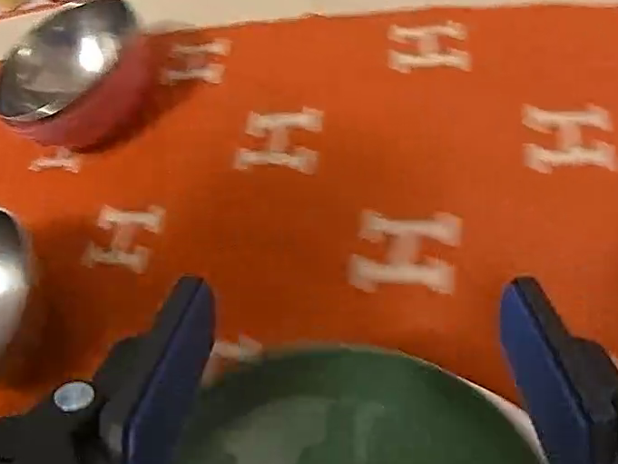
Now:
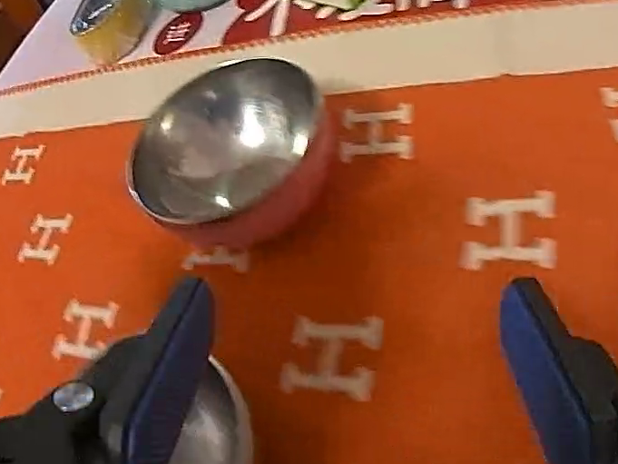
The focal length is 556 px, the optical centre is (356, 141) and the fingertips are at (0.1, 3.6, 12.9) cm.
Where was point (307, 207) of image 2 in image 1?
[123, 119]
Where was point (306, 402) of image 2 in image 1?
[102, 275]
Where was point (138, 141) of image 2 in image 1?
[4, 64]
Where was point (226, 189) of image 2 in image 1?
[59, 99]
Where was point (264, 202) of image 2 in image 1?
[77, 108]
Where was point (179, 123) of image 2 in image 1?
[37, 51]
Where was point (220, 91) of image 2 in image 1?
[68, 25]
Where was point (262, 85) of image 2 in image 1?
[103, 21]
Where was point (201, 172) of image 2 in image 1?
[47, 88]
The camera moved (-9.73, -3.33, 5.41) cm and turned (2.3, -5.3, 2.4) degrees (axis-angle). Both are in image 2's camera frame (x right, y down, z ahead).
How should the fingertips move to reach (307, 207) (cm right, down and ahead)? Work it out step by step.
Match in image 1: (123, 119)
Lens distortion: too large to triangulate
Depth ≈ 30.7 cm
Right of the camera = (x − centre x) × depth ÷ focal length = (307 − 356) × 30.7 ÷ 556 = -2.7 cm
Down from the camera = (y − centre y) × depth ÷ focal length = (207 − 141) × 30.7 ÷ 556 = 3.6 cm
From the fingertips = (right, down, depth) − fingertips = (-2.7, 3.6, 30.7) − (0.1, 3.6, 12.9) = (-2.8, 0.0, 17.8) cm
Would closing now pinch that exact spot? no
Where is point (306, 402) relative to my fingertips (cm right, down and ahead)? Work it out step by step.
Match in image 1: (102, 275)
Lens distortion: too large to triangulate
Depth ≈ 25.6 cm
Right of the camera ≈ -2.5 cm
Down from the camera ≈ 13.1 cm
From the fingertips = (right, down, depth) − fingertips = (-2.5, 13.1, 25.6) − (0.1, 3.6, 12.9) = (-2.6, 9.5, 12.7) cm
Would closing now pinch that exact spot? no
